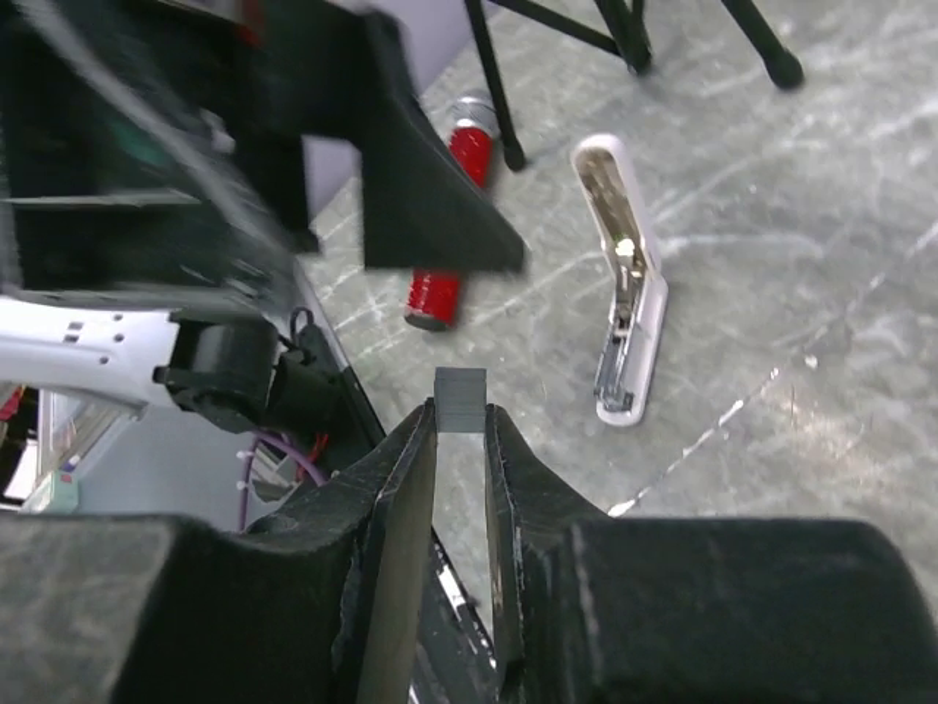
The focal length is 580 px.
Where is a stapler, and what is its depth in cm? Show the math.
Pixel: (604, 169)
Edges: (611, 136), (639, 420)
Size in pixels = √((639 - 611)² + (420 - 136)²) = 285 px
True size ≈ 16.9 cm
Depth = focal length · true size / size in pixels = 580 · 16.9 / 285 = 34.4 cm
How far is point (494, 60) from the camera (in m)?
0.431
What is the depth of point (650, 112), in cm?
45.6
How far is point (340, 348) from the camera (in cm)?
56.4
